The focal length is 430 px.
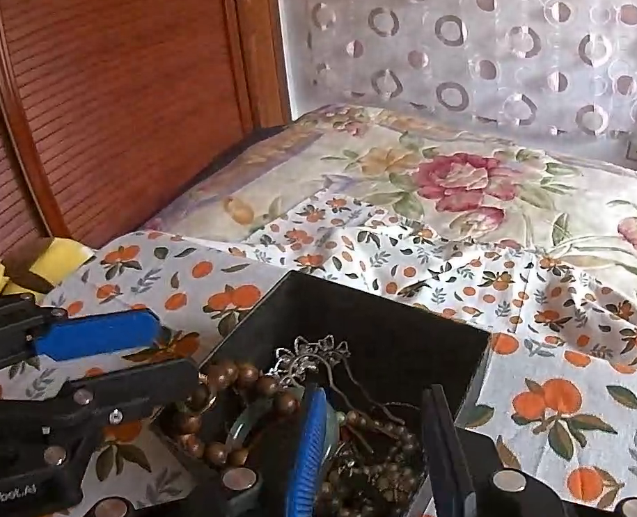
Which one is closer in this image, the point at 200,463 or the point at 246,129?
the point at 200,463

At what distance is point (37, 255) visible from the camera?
1.801 ft

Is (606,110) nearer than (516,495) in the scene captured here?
No

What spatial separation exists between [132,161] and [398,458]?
98.8 cm

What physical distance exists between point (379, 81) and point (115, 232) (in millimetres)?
1512

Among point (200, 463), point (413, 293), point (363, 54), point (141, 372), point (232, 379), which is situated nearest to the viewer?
point (141, 372)

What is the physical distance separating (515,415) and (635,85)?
6.004 feet

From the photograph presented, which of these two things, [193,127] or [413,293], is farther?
[193,127]

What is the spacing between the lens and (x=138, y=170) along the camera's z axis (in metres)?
0.99

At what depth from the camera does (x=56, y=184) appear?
79.8 centimetres

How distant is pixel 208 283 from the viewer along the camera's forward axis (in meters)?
0.36

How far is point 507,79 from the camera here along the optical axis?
1653 mm

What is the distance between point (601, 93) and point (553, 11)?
410 mm

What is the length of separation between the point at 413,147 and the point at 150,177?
2.340ft

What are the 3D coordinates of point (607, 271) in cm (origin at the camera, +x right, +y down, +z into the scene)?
(53.4, 1.4, 66.9)

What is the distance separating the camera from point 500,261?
2.358 feet

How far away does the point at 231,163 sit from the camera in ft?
3.57

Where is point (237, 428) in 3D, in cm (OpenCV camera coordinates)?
(-4.6, 9.1, 21.9)

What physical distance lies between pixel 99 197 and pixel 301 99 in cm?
158.6

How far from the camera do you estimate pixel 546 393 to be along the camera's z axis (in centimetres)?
22.3

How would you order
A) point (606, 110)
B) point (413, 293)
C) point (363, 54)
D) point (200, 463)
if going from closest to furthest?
point (200, 463) → point (413, 293) → point (606, 110) → point (363, 54)

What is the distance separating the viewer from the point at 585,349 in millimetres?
519

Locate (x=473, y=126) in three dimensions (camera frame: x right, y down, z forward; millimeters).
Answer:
(711, -635, 1870)
